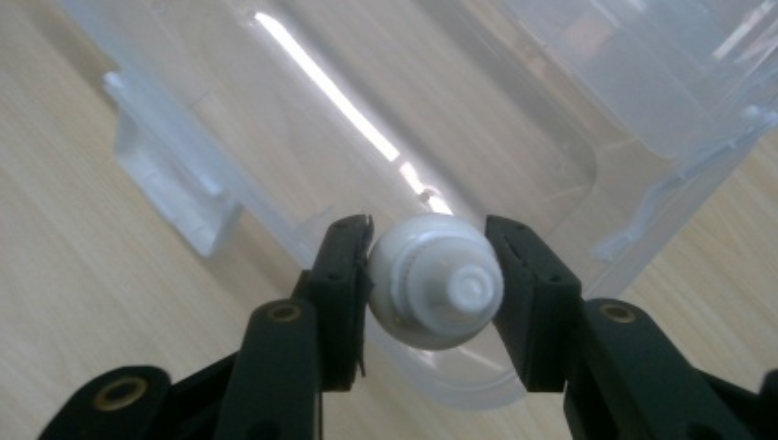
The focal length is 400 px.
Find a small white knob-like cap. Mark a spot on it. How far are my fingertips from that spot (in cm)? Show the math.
Where the fingertips would meet: pixel (419, 250), depth ≈ 11.2 cm
Small white knob-like cap: pixel (437, 279), depth ≈ 7.4 cm
Forward = object depth - fingertip depth = 7.4 - 11.2 = -3.8 cm
Right of the fingertips ≈ 0.0 cm
Down from the fingertips ≈ 0.3 cm
Total distance = √(forward² + right² + down²) = √((-3.8)² + 0.0² + 0.3²) = 3.8 cm
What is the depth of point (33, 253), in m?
0.227
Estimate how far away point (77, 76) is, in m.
0.240
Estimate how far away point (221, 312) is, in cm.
23.3
